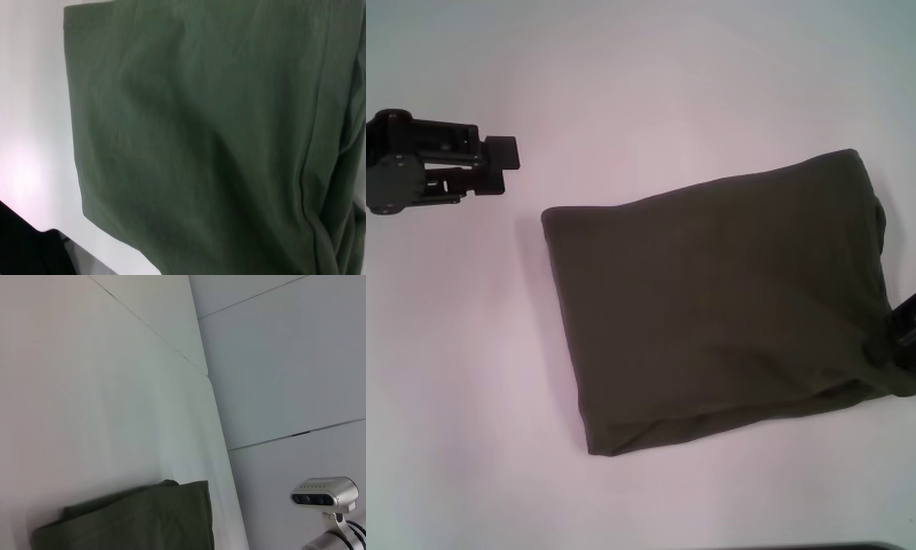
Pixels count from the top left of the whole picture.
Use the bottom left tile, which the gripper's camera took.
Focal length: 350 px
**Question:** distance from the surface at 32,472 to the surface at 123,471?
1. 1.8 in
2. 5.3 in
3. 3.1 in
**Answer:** 2

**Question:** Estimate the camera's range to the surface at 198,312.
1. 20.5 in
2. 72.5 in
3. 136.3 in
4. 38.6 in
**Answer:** 4

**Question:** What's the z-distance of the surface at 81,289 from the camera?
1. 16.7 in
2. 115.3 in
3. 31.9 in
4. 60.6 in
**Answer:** 1

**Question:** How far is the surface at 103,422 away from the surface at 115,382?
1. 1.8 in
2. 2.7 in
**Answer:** 2

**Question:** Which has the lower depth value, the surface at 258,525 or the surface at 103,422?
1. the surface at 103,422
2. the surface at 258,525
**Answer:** 1

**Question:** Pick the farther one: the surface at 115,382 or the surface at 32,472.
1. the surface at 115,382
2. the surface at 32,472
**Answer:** 1

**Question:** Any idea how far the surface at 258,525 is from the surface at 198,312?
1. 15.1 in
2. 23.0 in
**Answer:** 2

